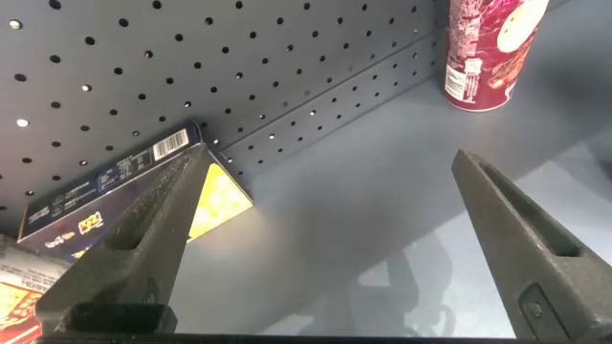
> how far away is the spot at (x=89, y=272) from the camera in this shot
7 centimeters
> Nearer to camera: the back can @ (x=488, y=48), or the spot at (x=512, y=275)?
The spot at (x=512, y=275)
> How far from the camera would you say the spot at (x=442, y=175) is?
30 centimeters
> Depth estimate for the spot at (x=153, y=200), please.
9 centimeters
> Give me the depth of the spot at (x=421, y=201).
29 centimeters
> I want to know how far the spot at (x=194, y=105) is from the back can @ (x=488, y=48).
26 centimeters
